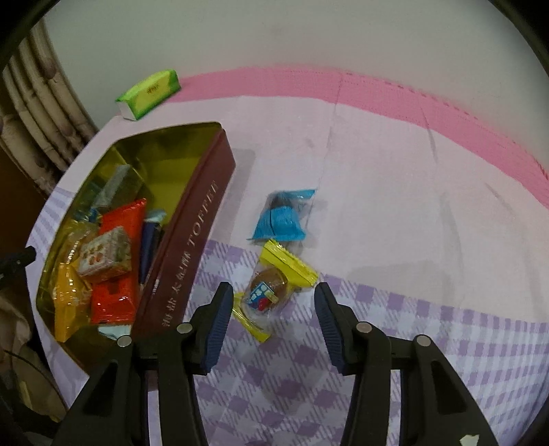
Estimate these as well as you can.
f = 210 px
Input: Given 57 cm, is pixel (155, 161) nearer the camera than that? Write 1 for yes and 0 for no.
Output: 1
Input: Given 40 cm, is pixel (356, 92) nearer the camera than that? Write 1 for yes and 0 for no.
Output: 1
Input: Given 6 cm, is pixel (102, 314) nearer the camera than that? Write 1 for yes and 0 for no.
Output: 0
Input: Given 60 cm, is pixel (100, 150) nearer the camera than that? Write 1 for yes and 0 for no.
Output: 1
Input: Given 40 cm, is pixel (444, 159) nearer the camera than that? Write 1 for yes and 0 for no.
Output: 1
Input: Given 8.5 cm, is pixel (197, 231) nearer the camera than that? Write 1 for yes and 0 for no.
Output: 0
